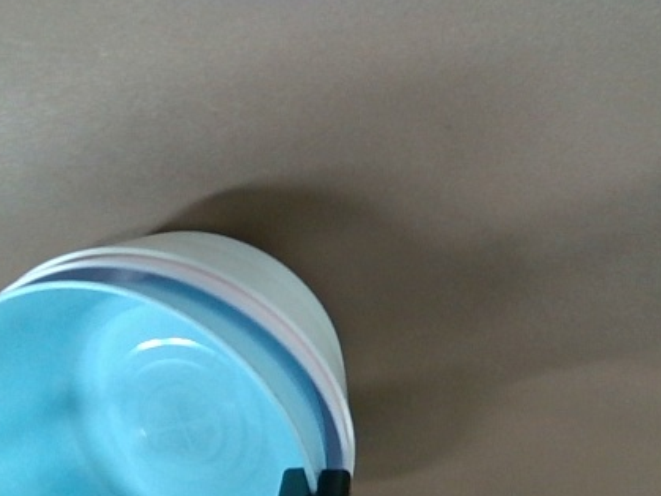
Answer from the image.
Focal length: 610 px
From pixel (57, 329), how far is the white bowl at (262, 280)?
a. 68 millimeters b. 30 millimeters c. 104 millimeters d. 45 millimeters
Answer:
a
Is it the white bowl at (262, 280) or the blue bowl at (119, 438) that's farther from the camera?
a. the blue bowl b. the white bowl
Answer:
a
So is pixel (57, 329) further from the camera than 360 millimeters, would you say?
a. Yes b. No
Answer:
b
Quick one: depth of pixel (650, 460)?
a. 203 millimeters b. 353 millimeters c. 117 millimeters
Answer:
a
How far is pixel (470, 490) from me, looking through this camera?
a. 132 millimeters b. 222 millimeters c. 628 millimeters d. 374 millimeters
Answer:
b
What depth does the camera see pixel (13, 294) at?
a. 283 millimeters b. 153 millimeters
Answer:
b
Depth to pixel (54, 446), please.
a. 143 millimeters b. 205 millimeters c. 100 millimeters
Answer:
b
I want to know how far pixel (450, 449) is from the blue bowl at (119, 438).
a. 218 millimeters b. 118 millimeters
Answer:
b
